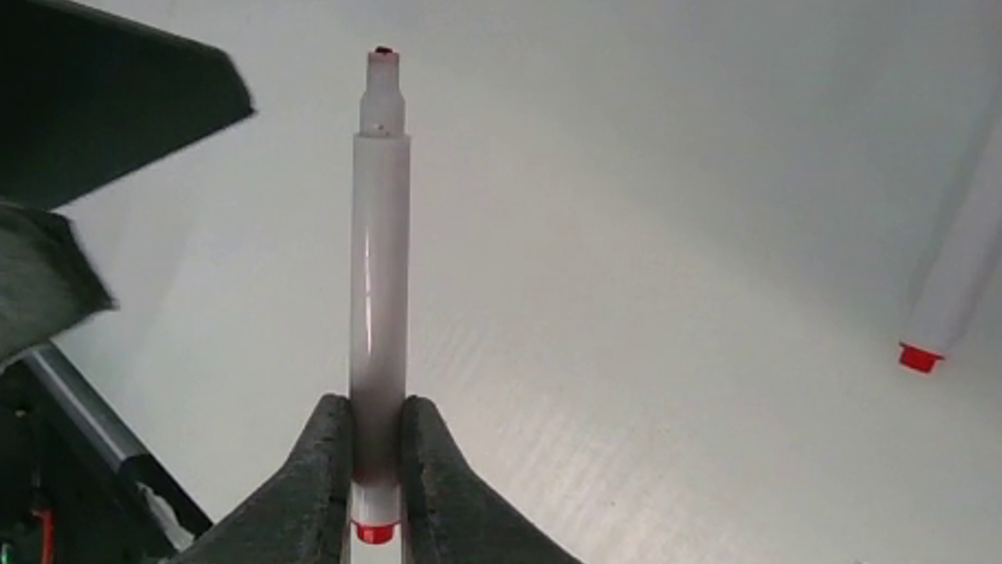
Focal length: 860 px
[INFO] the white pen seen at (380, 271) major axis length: 81 millimeters
